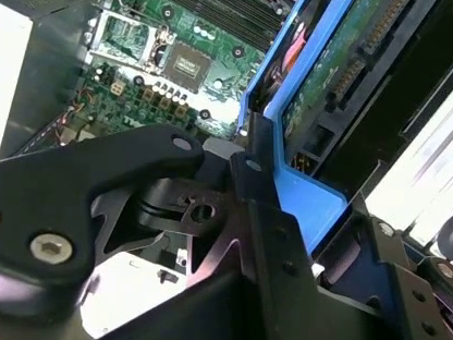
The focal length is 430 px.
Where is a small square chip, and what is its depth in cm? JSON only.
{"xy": [188, 65], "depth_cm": 42.7}
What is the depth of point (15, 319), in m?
0.064
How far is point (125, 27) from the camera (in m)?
0.409
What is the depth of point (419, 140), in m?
0.486
